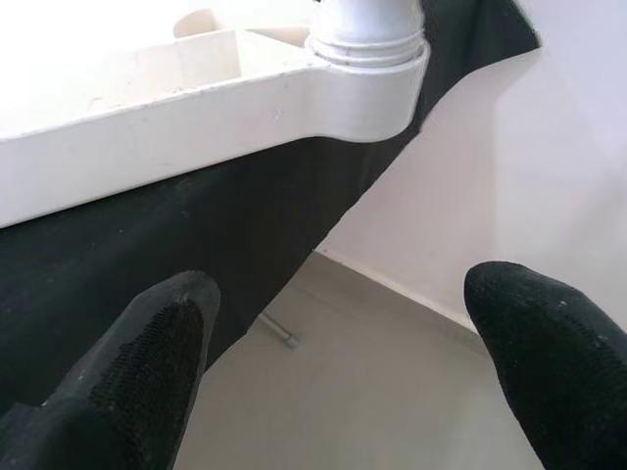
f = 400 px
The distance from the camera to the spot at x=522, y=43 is 480 millimeters.
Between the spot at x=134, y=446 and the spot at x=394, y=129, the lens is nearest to the spot at x=134, y=446.
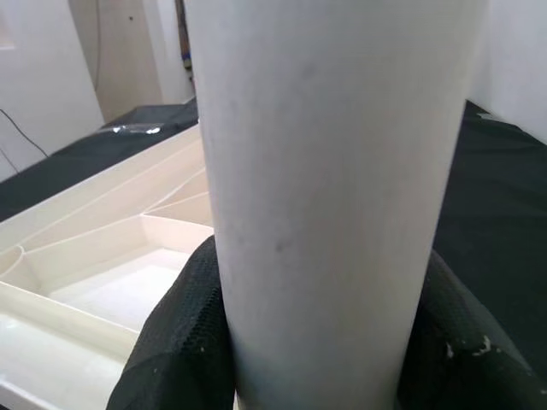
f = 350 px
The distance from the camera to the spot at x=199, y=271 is 68 millimeters.
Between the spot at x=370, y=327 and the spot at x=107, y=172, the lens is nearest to the spot at x=370, y=327.
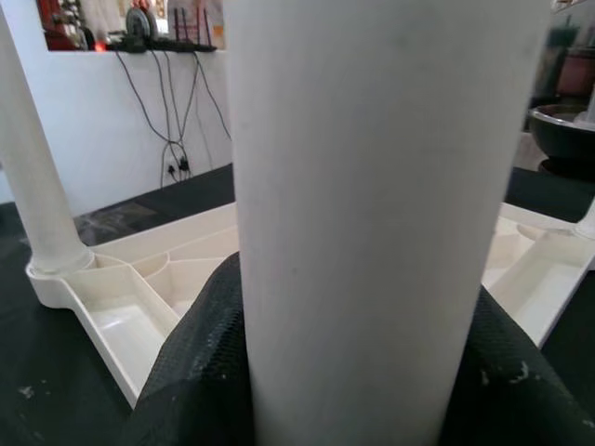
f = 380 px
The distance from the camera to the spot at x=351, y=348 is 53 millimeters.
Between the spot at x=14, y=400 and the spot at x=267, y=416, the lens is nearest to the spot at x=267, y=416.
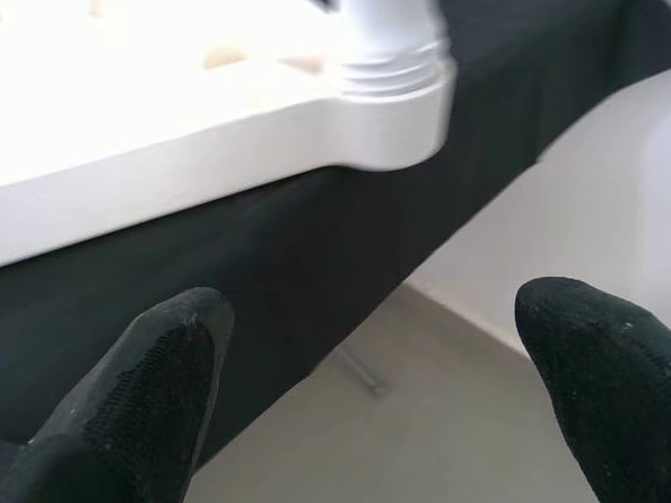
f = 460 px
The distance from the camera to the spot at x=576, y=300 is 83 millimeters.
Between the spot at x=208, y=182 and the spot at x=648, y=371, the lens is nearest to the spot at x=648, y=371.
